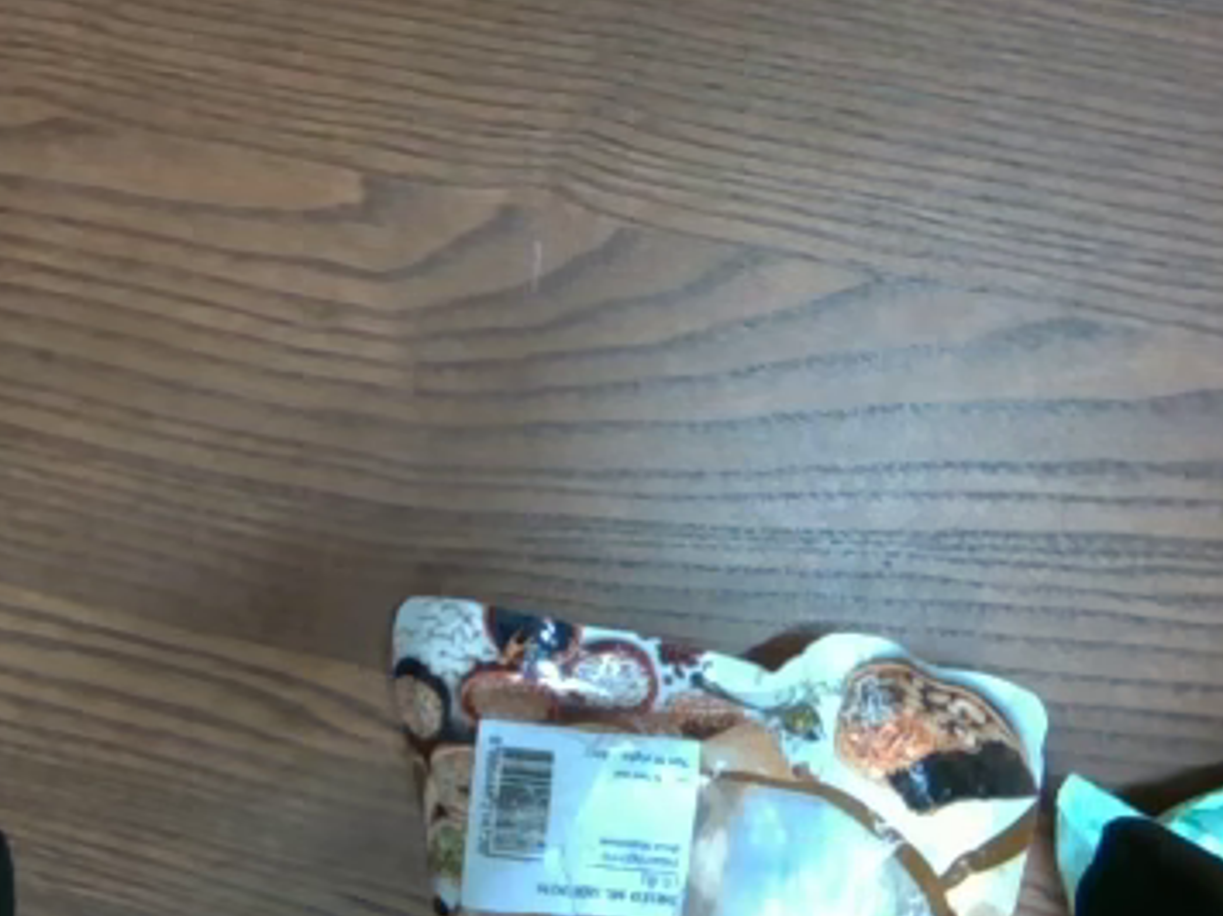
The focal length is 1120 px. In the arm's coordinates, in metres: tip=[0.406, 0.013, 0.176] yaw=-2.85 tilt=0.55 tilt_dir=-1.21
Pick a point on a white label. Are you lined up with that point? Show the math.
White label: at (580, 797)
Where the gripper would land: (552, 689)
Offset right in the picture: about 0.006 m
Offset up in the picture: about -0.022 m
Picture right, in the arm's axes = (cos(yaw), sin(yaw)) = (cos(-2.85), sin(-2.85)) = (-0.958, -0.287)
Picture up, in the arm's axes = (-sin(yaw), cos(yaw)) = (0.287, -0.958)
Move = offset right * picture right + offset up * picture up = 0.006 * (-0.958, -0.287) + (-0.022) * (0.287, -0.958) = (-0.012, 0.019) m
New position = tip + move = (0.406, 0.013) + (-0.012, 0.019) = (0.394, 0.032) m
Length of the move = sqrt((-0.012)^2 + 0.019^2) = 0.022 m
Lined up (within 0.02 m)? 0.022 >= 0.02, so no
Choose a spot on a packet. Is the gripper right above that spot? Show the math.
Packet: at (725, 831)
Where the gripper would land: (552, 689)
Offset right in the picture: about 0.039 m
Offset up in the picture: about -0.031 m
Picture right, in the arm's axes = (cos(yaw), sin(yaw)) = (cos(-2.85), sin(-2.85)) = (-0.958, -0.287)
Picture up, in the arm's axes = (-sin(yaw), cos(yaw)) = (0.287, -0.958)
Move = offset right * picture right + offset up * picture up = 0.039 * (-0.958, -0.287) + (-0.031) * (0.287, -0.958) = (-0.046, 0.019) m
New position = tip + move = (0.406, 0.013) + (-0.046, 0.019) = (0.360, 0.032) m
Length of the move = sqrt((-0.046)^2 + 0.019^2) = 0.050 m
Lined up (within 0.02 m)? 0.050 >= 0.02, so no
